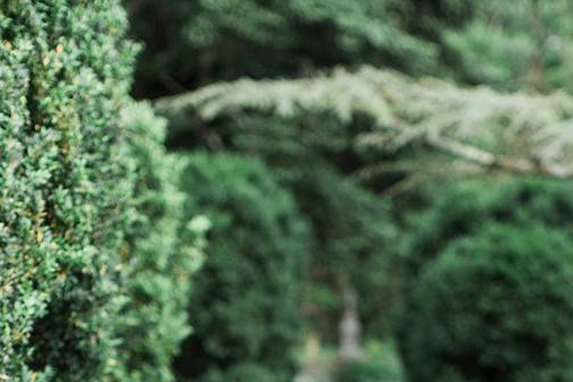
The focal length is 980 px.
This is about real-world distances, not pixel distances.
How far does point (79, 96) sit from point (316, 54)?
929 centimetres

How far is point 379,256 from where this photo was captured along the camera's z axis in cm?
1423

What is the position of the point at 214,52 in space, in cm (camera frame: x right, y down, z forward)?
(-92, -178, 1261)

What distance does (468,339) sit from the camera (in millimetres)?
8732

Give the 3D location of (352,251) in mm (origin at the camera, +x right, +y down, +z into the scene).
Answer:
(946, 854, 13963)

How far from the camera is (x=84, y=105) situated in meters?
3.73

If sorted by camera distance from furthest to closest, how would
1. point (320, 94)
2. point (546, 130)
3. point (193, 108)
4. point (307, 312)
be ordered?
point (307, 312) → point (193, 108) → point (320, 94) → point (546, 130)

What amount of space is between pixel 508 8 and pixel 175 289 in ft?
38.6

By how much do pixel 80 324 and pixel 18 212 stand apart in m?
0.57

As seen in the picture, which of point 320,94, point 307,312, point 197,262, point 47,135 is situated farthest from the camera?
point 307,312

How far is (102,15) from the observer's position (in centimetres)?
398

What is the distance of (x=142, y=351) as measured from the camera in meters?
5.19

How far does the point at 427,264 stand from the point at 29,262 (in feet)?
21.5

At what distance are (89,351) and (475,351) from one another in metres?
5.67

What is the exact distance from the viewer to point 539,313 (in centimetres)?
853

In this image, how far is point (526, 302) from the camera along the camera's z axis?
856 cm

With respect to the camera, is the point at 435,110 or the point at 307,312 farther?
the point at 307,312

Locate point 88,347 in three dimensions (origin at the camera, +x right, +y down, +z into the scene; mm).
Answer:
(-746, 590, 3781)

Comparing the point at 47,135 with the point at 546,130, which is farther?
the point at 546,130

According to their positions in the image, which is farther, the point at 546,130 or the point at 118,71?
the point at 546,130

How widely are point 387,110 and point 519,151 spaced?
128 cm

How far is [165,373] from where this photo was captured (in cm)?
518

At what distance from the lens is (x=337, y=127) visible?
13.1 metres
